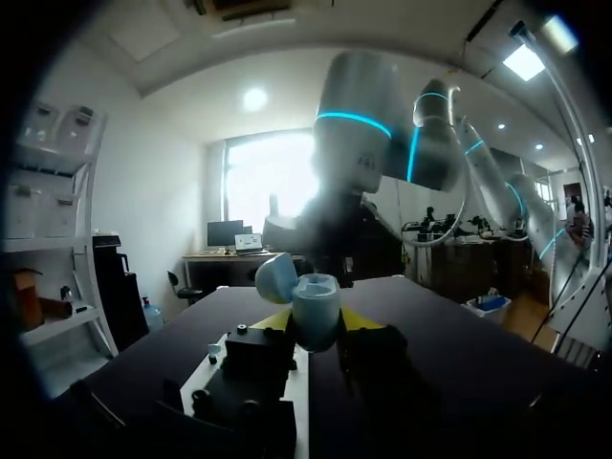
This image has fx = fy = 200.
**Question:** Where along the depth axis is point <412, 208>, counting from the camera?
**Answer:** 2.72 m

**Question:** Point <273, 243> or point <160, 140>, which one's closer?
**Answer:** point <273, 243>

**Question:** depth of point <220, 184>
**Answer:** 2.82 m

